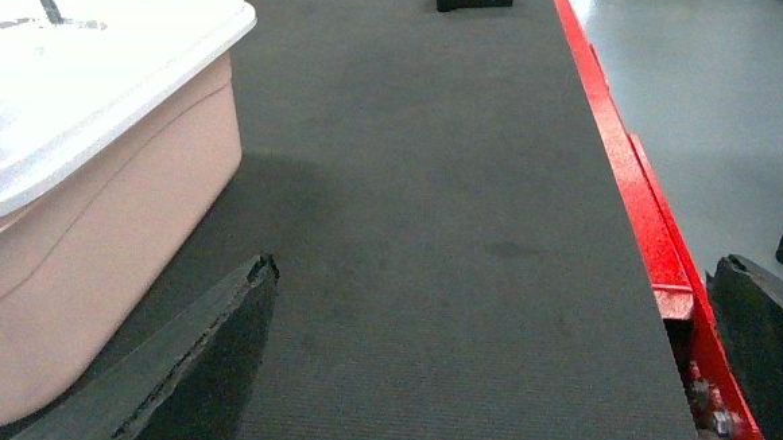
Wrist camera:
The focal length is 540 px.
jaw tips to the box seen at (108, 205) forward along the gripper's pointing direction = 0.172 m
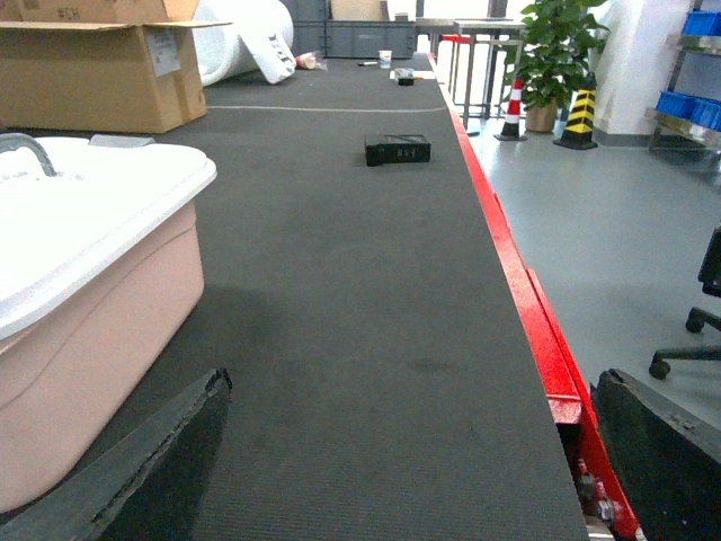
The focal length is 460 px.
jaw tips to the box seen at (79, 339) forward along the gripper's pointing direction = 0.158 m
